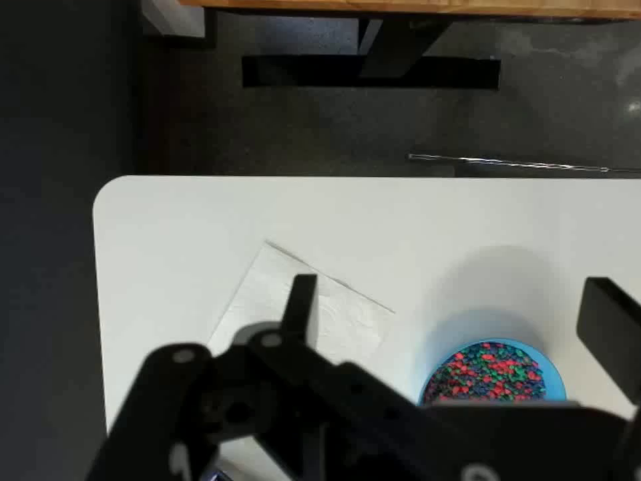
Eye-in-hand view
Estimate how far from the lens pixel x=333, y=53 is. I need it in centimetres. 136cm
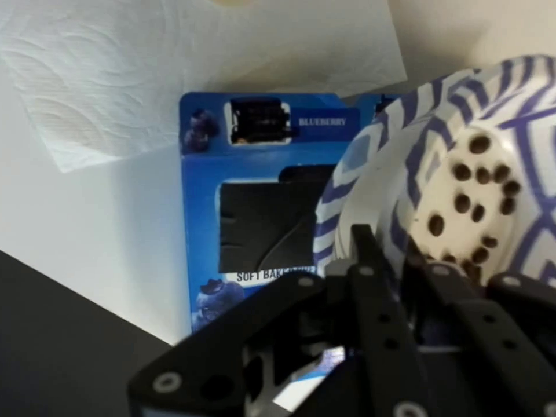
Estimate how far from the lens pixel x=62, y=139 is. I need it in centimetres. 21cm
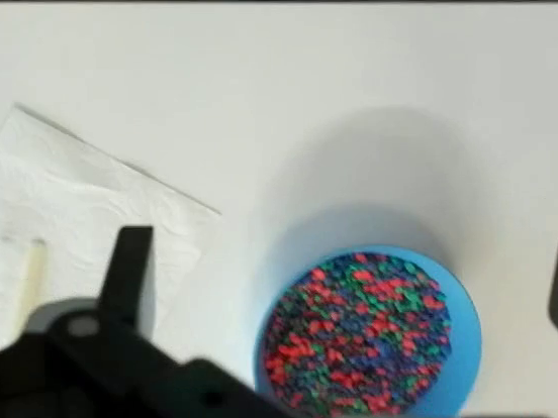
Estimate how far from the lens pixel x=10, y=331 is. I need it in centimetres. 59cm
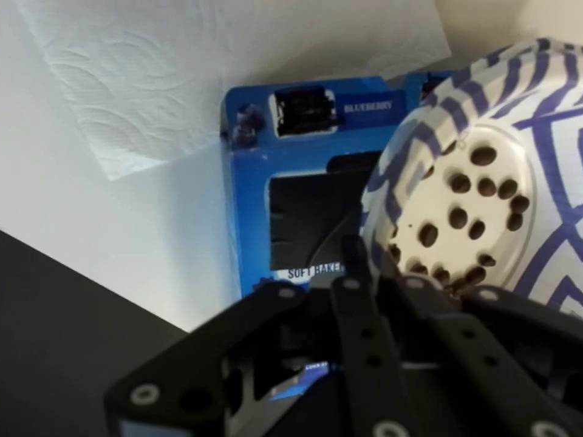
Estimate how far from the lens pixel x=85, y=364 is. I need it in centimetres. 25cm
